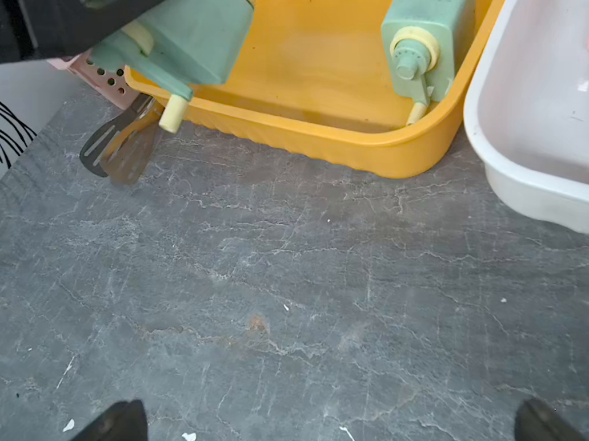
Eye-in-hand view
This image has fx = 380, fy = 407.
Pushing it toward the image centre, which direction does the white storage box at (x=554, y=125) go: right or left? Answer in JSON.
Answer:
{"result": "left"}
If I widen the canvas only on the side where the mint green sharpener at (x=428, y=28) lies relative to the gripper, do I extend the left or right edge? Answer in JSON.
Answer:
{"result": "right"}
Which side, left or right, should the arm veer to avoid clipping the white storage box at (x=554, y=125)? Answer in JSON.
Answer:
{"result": "left"}
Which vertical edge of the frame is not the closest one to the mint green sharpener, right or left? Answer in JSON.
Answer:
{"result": "left"}
